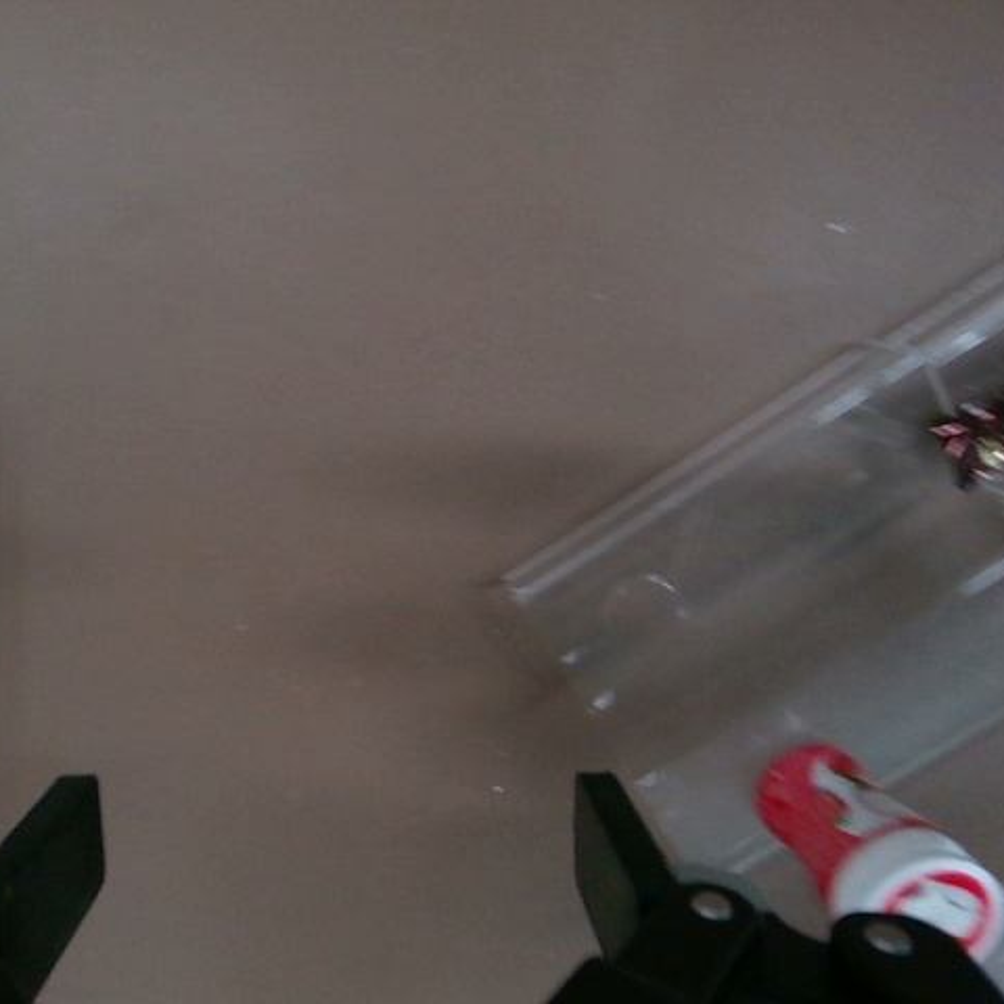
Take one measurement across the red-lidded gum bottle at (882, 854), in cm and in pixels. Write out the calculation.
Actual size ~ 5.2 cm
Opposite edges: (831, 919), (915, 814)
Size in the image = sqrt((915 - 831)**2 + (919 - 814)**2) = 134 px
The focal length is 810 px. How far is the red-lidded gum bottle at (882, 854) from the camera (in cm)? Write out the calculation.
Distance from the camera = focal length * actual size / size in the image = 810 * 5.2 / 134 = 31.4 cm
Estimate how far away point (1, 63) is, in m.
0.359
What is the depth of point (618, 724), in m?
0.456
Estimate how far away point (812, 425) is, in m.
0.421
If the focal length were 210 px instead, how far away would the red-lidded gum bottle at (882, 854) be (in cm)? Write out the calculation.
Distance from the camera = focal length * actual size / size in the image = 210 * 5.2 / 134 = 8.1 cm
